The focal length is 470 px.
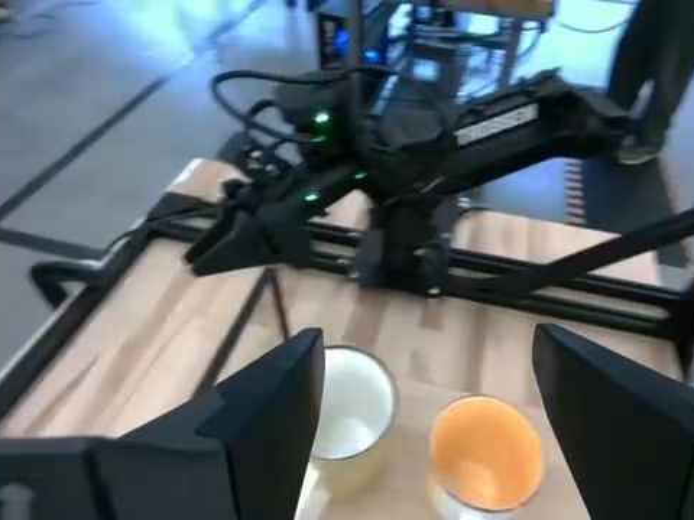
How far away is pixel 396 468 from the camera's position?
42.4 cm

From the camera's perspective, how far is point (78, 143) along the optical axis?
217.1 centimetres

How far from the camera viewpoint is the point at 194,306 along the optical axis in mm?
614

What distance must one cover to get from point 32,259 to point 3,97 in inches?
48.85

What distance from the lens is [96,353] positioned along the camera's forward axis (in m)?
0.568

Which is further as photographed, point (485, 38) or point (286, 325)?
point (485, 38)

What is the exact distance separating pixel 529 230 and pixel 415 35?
2.058m

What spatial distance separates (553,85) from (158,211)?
54.8cm

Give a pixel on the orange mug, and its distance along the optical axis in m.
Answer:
(487, 451), 0.351 m

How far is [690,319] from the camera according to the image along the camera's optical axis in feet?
1.707

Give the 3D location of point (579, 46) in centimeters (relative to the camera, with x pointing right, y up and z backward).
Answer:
(138.4, 127.2, -268.3)

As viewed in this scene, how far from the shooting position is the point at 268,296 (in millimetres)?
621

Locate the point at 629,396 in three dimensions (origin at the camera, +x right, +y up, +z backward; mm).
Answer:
(43, -21, -67)

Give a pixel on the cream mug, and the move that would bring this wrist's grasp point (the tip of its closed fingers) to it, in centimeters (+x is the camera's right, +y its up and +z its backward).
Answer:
(352, 412), offset (-1.4, -9.3, -23.9)

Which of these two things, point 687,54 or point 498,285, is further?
point 687,54

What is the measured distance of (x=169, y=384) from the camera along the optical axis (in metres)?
0.540

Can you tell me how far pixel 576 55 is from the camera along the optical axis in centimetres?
260.2

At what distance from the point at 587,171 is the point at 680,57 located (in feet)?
1.743
